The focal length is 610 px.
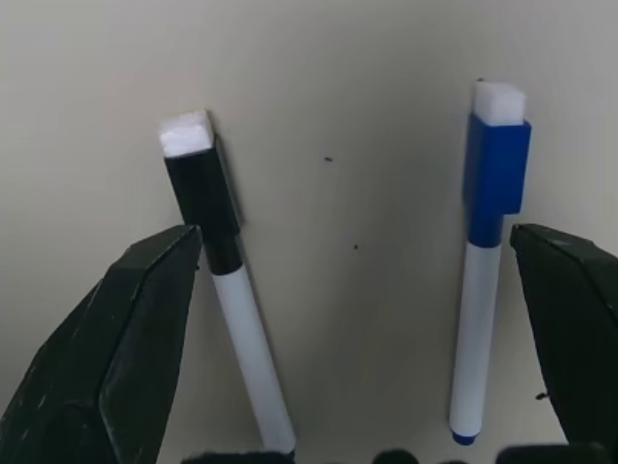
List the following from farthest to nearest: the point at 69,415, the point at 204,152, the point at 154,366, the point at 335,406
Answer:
the point at 335,406 > the point at 204,152 > the point at 154,366 > the point at 69,415

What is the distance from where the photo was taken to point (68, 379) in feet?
0.26

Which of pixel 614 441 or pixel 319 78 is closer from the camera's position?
pixel 614 441

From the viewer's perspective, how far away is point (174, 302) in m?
0.11

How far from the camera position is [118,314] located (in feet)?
0.30

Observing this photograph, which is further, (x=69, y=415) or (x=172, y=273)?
(x=172, y=273)

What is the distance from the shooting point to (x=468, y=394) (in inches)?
7.21

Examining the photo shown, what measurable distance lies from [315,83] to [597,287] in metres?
0.07

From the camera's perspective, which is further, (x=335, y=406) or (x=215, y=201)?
(x=335, y=406)

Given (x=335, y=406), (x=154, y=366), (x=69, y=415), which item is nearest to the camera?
(x=69, y=415)

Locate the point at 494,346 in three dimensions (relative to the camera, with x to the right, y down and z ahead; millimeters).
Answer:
(54, 33, 179)

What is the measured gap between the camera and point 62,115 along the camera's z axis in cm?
13.6

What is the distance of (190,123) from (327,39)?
3.6 centimetres

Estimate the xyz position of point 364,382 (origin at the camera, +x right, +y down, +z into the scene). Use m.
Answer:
(0.016, 0.044, 0.180)

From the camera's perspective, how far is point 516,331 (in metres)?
0.18

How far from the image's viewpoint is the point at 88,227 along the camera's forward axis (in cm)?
14.9

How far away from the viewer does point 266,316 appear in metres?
0.17

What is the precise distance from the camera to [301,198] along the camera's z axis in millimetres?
151

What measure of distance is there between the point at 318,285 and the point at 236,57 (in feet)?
0.21

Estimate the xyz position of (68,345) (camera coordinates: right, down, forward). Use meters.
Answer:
(-0.034, 0.016, 0.085)

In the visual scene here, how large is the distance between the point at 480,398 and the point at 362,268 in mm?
58

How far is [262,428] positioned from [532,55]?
127 millimetres

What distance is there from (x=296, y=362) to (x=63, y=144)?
0.09 m
